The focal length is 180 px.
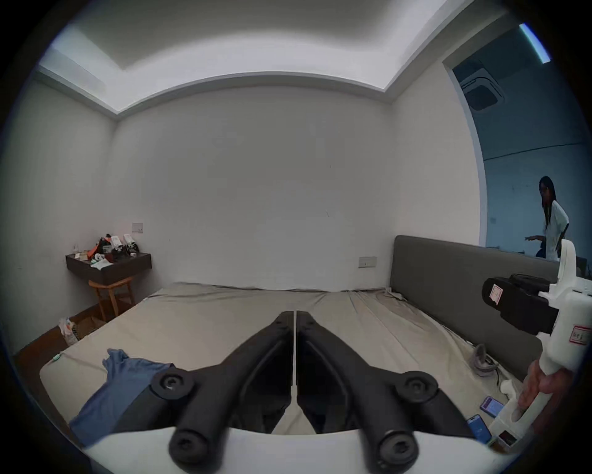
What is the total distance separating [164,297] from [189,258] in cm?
41.4

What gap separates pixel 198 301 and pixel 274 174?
3.600 ft

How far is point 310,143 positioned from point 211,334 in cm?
149.0

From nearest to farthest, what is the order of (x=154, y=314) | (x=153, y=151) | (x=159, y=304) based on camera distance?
(x=154, y=314) → (x=159, y=304) → (x=153, y=151)

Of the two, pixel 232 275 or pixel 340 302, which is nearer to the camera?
pixel 340 302

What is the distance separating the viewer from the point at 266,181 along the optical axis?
51.73 inches

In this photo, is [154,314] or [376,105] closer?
[154,314]

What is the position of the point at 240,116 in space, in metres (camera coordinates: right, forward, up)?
(-0.484, 1.236, 1.051)

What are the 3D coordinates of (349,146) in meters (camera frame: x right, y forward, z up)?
(0.456, 1.330, 0.783)

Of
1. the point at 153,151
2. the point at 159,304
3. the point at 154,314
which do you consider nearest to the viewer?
the point at 154,314

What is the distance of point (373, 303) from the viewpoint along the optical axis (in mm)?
1163

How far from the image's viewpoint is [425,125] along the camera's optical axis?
92.3 centimetres

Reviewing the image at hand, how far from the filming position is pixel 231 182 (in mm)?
1292

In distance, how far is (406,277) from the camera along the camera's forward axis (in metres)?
1.192

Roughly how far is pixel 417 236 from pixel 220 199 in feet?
5.207

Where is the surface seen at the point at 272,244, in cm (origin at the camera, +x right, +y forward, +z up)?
(-18.7, 136.4, -5.2)

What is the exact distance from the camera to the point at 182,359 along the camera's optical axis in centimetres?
50.5

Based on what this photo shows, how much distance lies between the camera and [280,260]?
1.383m

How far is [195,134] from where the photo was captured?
121.8 centimetres

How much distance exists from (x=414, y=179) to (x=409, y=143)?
1.081ft

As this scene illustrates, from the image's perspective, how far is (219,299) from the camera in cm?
111.9

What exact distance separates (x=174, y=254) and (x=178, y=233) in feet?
0.638
